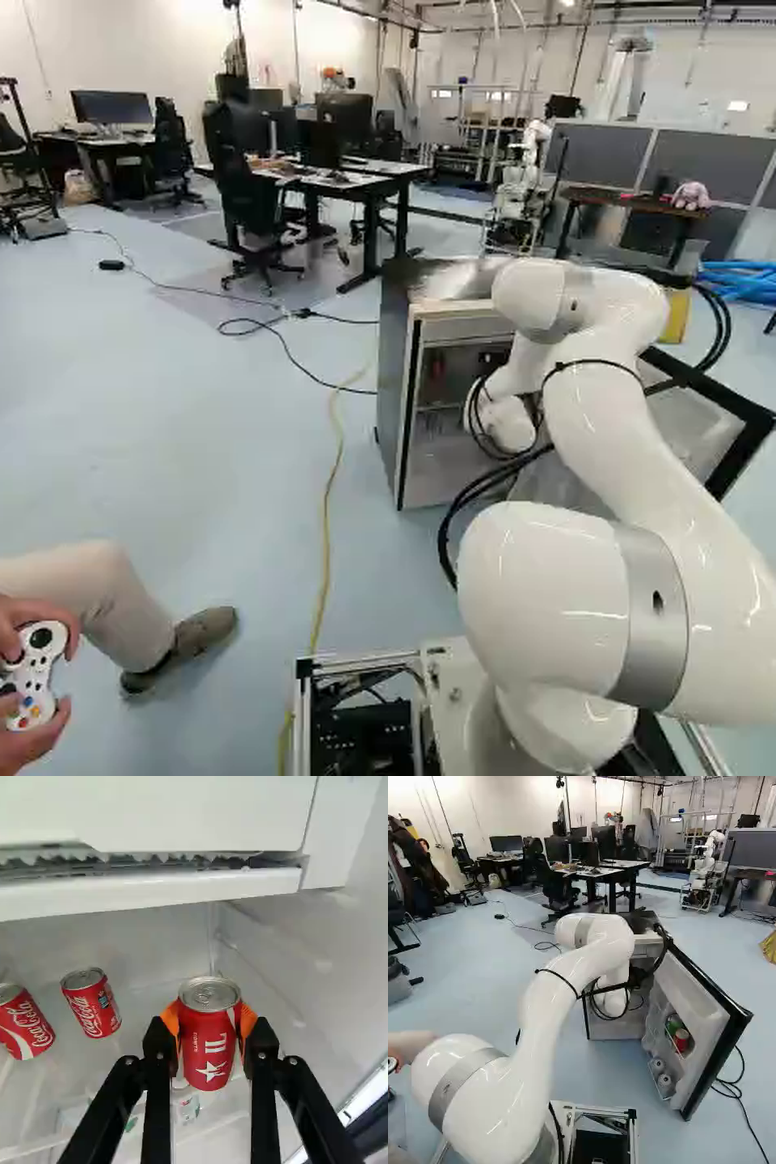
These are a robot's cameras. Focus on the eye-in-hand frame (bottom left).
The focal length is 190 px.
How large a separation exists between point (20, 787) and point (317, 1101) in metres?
0.188

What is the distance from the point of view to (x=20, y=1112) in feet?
0.870

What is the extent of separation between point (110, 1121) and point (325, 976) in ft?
0.671

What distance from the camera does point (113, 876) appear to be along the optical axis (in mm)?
107

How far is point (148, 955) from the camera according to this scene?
44.1cm

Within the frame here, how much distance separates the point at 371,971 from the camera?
0.142m

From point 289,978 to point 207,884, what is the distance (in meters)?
0.171

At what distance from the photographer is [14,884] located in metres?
0.096

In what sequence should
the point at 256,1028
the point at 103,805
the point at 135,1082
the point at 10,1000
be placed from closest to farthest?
the point at 103,805 → the point at 135,1082 → the point at 256,1028 → the point at 10,1000

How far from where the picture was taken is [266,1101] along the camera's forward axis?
94 mm

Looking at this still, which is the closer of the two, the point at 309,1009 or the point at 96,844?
the point at 96,844

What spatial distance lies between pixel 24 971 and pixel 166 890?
38.9 centimetres

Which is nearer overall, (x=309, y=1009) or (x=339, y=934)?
(x=339, y=934)

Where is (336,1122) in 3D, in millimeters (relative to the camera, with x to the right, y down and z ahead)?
(66, 71, 80)

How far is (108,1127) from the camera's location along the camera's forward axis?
0.301 feet

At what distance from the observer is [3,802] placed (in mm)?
78

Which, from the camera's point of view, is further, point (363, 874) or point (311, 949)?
point (311, 949)

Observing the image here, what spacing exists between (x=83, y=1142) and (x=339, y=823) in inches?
8.94

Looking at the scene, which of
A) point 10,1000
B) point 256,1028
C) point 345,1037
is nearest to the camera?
point 256,1028

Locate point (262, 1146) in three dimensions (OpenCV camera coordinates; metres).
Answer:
(0.029, 0.074, 0.076)

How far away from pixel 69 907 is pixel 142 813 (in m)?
0.059

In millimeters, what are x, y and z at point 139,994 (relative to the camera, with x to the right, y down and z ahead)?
(-126, 56, 461)

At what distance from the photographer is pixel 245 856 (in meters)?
0.131
